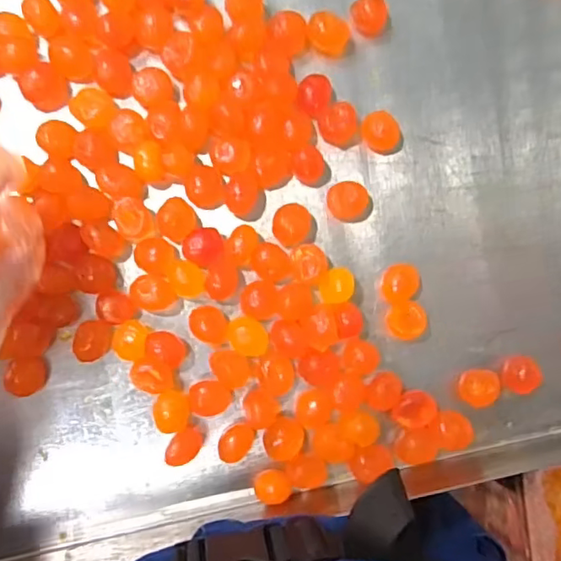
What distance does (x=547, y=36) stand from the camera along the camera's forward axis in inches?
16.68

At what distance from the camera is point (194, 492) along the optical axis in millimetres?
368

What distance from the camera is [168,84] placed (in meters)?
0.374

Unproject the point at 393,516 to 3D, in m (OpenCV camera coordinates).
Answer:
(0.050, 0.106, 0.257)

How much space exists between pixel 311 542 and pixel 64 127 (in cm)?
28.7

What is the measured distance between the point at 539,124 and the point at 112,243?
11.73 inches

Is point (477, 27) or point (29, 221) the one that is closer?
point (29, 221)

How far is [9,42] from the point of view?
0.356m

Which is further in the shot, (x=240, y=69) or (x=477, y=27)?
(x=477, y=27)

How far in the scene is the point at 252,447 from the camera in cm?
37.2

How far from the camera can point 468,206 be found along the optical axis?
402mm

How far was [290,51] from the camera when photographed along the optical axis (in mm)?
386

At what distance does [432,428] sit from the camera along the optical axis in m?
0.375

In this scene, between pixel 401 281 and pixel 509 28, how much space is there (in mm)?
192

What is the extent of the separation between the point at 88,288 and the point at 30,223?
7.5 cm

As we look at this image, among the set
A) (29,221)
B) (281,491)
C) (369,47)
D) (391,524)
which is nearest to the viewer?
(391,524)

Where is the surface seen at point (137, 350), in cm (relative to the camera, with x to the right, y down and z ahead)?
(-8.9, 4.4, 35.0)

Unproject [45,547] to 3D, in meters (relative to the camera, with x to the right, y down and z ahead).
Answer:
(-0.151, 0.171, 0.351)

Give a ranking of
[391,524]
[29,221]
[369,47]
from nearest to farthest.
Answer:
[391,524] → [29,221] → [369,47]

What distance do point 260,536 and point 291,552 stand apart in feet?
0.060

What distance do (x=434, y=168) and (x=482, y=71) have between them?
0.076m

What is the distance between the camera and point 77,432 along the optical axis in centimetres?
35.9

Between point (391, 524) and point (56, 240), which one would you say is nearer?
point (391, 524)
